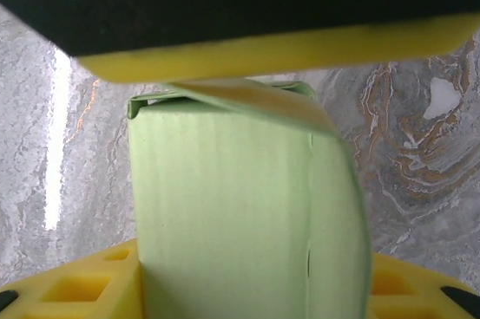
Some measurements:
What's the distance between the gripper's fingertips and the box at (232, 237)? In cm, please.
3.0 cm

